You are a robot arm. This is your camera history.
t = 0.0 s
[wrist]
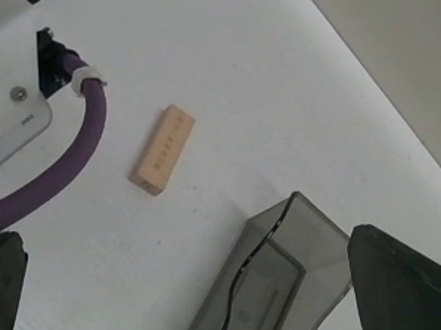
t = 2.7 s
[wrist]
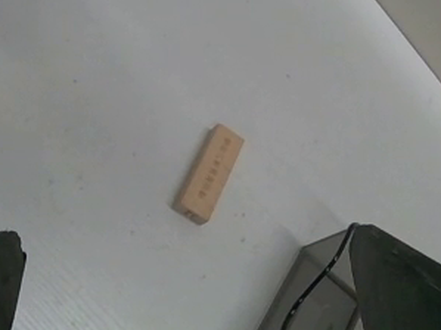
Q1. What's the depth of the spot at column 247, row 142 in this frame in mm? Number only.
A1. 466

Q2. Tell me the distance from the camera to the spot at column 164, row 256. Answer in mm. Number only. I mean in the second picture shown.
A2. 403

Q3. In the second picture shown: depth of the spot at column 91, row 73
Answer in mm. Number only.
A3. 421

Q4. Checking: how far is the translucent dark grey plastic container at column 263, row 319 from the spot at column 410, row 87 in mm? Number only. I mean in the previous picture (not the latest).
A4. 319

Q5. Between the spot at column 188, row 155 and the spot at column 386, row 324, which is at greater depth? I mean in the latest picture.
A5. spot at column 188, row 155

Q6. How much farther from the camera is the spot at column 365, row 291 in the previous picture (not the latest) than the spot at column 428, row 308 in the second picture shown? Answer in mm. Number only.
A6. 39

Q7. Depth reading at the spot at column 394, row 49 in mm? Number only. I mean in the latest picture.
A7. 584

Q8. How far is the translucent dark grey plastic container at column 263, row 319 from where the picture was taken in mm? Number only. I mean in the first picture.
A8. 468

